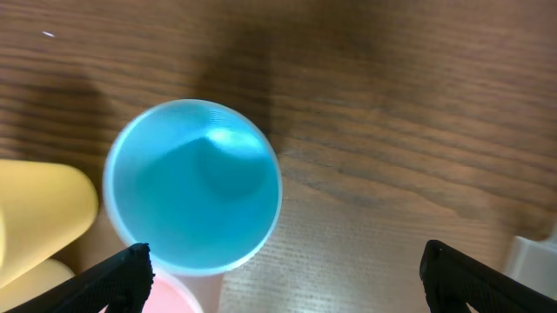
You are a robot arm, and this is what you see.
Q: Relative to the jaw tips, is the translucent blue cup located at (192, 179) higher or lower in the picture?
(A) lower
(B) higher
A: (B) higher
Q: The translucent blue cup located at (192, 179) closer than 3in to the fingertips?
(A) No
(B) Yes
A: (A) No
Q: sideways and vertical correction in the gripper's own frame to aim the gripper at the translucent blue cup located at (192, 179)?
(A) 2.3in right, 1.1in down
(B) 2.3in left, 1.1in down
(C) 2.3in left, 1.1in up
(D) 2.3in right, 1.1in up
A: (B) 2.3in left, 1.1in down
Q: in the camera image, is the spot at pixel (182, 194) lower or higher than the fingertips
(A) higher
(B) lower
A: (A) higher
